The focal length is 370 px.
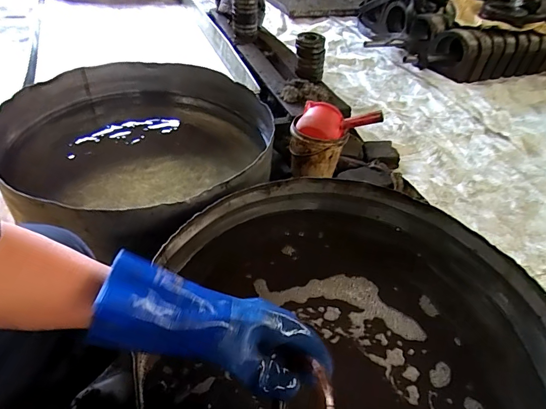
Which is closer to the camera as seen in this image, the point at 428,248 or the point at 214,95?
the point at 428,248

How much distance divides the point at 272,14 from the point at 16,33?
1.534m

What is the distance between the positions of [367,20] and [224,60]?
1.356 metres

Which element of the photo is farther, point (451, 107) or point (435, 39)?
point (435, 39)

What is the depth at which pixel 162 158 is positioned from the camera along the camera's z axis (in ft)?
3.051

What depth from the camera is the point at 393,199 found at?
2.330 ft

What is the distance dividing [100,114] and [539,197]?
59.15 inches

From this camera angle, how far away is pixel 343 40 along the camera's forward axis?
234.2 centimetres

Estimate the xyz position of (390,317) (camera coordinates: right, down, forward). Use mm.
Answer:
(186, 179, 593)

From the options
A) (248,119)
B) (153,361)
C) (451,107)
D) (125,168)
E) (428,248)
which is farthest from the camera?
(451,107)

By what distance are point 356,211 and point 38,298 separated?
1.852ft

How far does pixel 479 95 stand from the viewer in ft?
6.151

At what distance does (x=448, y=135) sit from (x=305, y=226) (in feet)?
3.895

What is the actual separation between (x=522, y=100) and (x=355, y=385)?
6.566ft

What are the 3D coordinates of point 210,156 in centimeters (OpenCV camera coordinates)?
(-15.9, -12.1, 94.8)

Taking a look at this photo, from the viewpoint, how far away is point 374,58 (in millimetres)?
2163

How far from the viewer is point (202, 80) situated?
1086mm

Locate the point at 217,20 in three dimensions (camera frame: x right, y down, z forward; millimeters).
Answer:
(-309, -1032, 2094)

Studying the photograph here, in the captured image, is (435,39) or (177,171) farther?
(435,39)

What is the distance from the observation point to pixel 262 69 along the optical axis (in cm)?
170.7

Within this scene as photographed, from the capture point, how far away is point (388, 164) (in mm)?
1411

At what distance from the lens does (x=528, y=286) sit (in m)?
0.561

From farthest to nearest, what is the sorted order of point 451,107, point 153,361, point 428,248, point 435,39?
point 435,39 → point 451,107 → point 428,248 → point 153,361
